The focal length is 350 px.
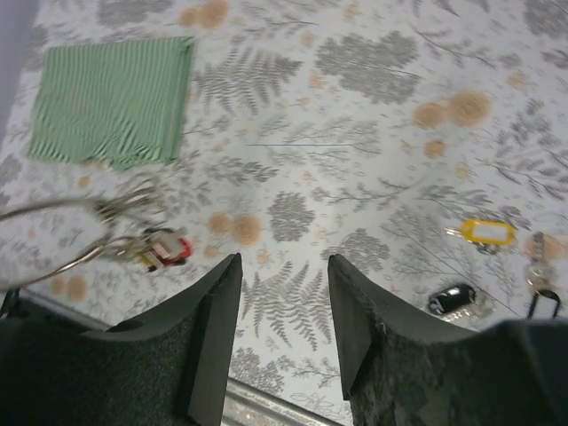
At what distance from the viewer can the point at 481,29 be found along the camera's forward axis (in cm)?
37.4

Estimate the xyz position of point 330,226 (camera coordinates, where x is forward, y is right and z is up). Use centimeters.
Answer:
(40.4, 5.0, -1.1)

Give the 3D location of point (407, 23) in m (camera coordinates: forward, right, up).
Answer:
(0.400, 0.140, 0.225)

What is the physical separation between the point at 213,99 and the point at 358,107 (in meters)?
0.198

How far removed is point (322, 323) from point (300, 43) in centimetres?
34.7

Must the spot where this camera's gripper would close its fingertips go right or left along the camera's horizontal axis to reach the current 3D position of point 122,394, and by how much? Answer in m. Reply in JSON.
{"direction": "left", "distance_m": 0.023}

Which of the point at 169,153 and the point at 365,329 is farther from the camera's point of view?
the point at 169,153

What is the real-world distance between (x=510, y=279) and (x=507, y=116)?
16.7 cm

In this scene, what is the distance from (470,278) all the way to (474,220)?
0.059 m

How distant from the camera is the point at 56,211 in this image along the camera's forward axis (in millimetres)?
545

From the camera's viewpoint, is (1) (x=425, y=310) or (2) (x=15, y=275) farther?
(2) (x=15, y=275)

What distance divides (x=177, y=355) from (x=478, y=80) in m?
0.418

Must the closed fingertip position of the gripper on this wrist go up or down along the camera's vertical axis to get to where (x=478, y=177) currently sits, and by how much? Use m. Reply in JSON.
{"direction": "up", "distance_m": 0.060}

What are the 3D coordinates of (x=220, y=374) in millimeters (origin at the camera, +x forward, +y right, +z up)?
(103, -20, -47)

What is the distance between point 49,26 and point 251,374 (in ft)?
2.182

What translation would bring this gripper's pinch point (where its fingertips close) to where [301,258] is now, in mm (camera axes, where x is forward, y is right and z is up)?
(262, 17, -31)

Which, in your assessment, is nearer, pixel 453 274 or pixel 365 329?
pixel 365 329

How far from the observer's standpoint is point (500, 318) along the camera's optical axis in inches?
13.41

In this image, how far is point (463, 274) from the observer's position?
1.164 feet

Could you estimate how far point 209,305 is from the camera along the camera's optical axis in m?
0.090

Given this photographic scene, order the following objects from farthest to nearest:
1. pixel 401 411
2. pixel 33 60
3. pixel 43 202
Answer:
pixel 33 60
pixel 43 202
pixel 401 411

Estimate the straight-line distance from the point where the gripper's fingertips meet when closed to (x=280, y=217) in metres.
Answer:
0.276

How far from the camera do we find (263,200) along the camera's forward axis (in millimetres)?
435

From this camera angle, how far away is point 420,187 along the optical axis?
1.238 ft

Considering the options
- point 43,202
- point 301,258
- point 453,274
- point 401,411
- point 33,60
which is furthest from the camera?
point 33,60

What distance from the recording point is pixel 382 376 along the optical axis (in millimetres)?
68

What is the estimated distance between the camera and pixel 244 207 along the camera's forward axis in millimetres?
442
